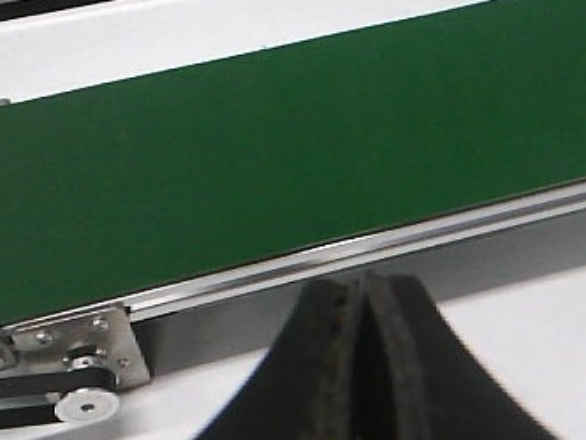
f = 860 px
Q1. For this image, determine the depth of pixel (254, 155). Roughly is fine.
A1. ~45 centimeters.

Q2. At what distance from the camera does pixel (285, 361) appear? Roughly is fine.
A2. ~10 centimeters.

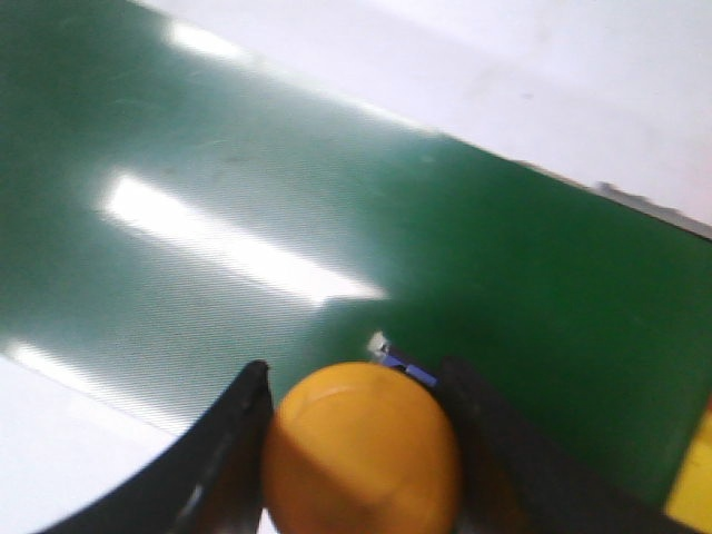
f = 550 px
Q3. For this image, determine the depth of pixel (438, 464). Roughly is fine.
A3. ~9 centimeters.

Q4. At what distance from the camera does pixel (142, 221) appear? Roughly is fine.
A4. ~22 centimeters.

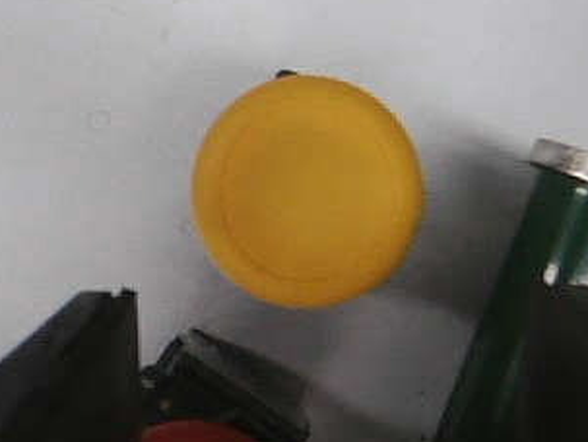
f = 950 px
Q5. For this image, determine the depth of pixel (158, 338). Roughly is fine.
A5. ~23 centimeters.

Q6. At what distance from the camera does pixel (185, 386) appear? Roughly is fine.
A6. ~20 centimeters.

